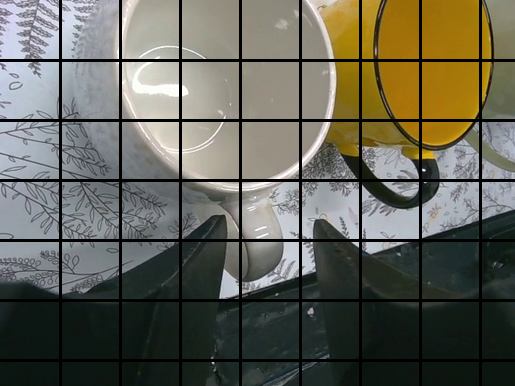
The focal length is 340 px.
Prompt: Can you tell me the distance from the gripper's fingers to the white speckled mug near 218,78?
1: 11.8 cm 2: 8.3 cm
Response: 2

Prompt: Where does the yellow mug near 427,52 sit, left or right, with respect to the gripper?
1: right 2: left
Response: 1

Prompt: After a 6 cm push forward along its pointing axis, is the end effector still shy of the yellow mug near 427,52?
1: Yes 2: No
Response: 1

